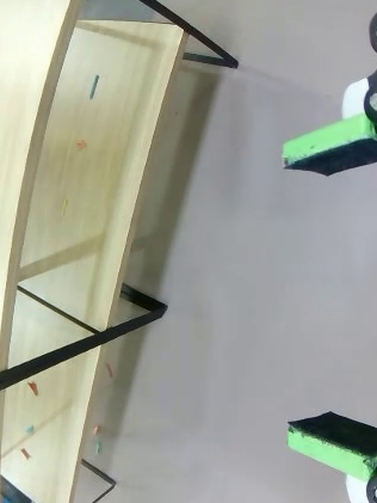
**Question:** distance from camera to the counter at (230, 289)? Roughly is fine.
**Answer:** 63 cm

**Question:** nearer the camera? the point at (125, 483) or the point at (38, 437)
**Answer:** the point at (38, 437)

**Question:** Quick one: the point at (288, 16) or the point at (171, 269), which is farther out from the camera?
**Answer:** the point at (171, 269)

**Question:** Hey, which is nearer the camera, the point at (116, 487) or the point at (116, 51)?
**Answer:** the point at (116, 51)

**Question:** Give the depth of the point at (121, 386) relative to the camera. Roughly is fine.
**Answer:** 74 cm

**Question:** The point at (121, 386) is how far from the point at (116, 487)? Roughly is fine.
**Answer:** 25 cm

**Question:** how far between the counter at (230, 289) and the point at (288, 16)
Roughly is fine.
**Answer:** 41 cm

